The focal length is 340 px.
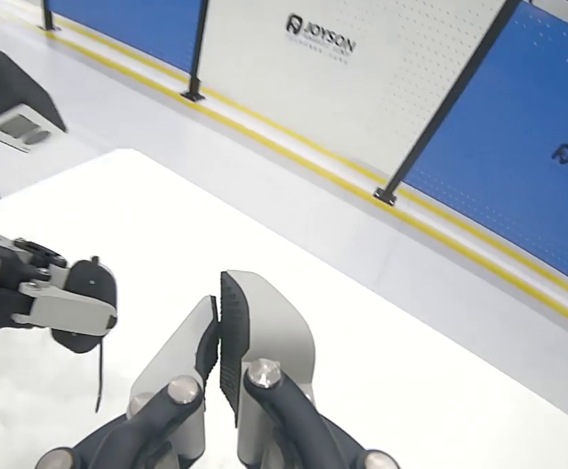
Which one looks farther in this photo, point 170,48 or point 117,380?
point 170,48

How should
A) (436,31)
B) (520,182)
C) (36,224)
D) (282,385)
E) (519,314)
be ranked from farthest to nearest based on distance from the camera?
(519,314), (520,182), (436,31), (36,224), (282,385)

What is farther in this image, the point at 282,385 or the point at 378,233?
the point at 378,233

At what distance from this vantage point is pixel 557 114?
1346mm

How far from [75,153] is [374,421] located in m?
1.326

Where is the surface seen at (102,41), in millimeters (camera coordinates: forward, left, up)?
(1641, 887, 952)

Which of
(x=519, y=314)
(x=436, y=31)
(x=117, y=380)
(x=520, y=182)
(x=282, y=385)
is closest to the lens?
(x=282, y=385)

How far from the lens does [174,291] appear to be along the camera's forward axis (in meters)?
0.419

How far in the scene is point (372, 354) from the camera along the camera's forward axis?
1.532 feet

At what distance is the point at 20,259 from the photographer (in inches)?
7.52

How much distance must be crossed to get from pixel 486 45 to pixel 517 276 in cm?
124.6

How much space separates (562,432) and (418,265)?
131.1 cm

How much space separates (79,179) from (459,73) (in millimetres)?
1352

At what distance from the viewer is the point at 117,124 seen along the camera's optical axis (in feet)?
4.696

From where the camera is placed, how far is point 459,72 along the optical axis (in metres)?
1.341

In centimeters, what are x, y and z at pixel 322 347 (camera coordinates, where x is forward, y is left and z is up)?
(44.5, -5.0, -14.4)

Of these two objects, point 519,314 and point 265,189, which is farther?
point 519,314

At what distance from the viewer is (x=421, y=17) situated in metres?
1.268

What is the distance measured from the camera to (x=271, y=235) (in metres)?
0.560

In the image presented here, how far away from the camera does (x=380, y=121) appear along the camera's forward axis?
4.886 ft

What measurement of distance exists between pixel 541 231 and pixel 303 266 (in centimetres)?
154.0

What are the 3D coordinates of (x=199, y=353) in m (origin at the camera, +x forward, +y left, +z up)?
(0.092, 0.024, -0.033)

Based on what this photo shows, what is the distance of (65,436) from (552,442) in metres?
0.604
